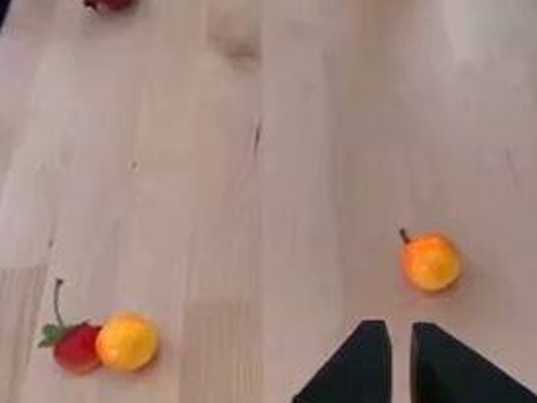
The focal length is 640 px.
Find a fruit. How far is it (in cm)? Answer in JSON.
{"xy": [431, 254], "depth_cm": 34.5}
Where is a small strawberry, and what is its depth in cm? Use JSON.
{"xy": [73, 337], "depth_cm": 35.8}
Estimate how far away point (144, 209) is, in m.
0.42
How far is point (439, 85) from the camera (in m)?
0.45
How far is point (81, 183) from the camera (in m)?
0.44
